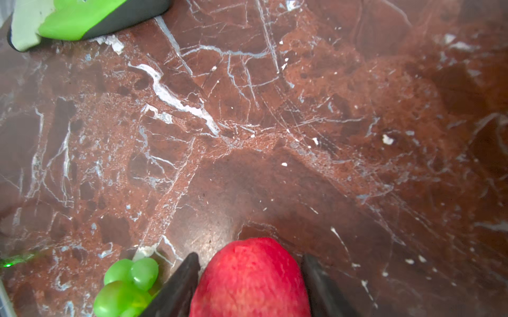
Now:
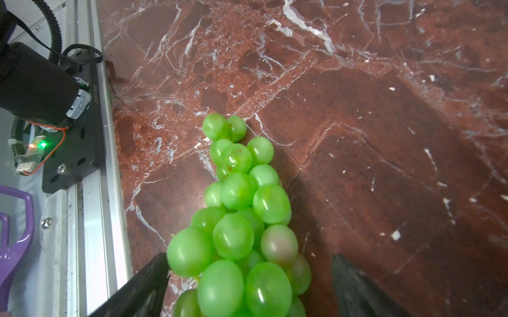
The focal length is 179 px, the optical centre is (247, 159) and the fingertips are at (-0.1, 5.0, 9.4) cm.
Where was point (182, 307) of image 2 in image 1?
out of view
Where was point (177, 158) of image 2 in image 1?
out of view
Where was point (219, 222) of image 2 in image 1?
out of view
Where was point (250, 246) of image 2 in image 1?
out of view
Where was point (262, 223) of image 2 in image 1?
out of view
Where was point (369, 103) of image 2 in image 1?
[268, 188]
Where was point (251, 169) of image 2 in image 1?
out of view
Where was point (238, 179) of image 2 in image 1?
out of view
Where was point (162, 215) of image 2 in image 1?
out of view
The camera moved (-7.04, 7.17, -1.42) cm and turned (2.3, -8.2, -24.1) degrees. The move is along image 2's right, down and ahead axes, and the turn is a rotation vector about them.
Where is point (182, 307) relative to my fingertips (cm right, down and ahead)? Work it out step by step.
Match in image 1: out of view, so can't triangulate
Estimated depth ~ 9.0 cm
Right of the camera ~ -3.2 cm
Down from the camera ~ 7.0 cm
From the fingertips = (right, down, depth) - fingertips = (-3.2, 7.0, 9.0) - (-0.1, 5.0, 9.4) = (-3.1, 2.0, -0.4) cm
Between the fingers? maybe
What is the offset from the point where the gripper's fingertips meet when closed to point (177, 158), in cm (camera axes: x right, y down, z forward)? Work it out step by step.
Match in image 1: out of view, so can't triangulate
Estimated depth ~ 16.6 cm
Right of the camera = (x - centre x) * depth / focal length = (177 - 247) * 16.6 / 179 = -6.5 cm
Down from the camera = (y - centre y) * depth / focal length = (158 - 159) * 16.6 / 179 = -0.1 cm
From the fingertips = (right, down, depth) - fingertips = (-6.5, -0.1, 16.6) - (-0.1, 5.0, 9.4) = (-6.4, -5.1, 7.2) cm
Between the fingers? no
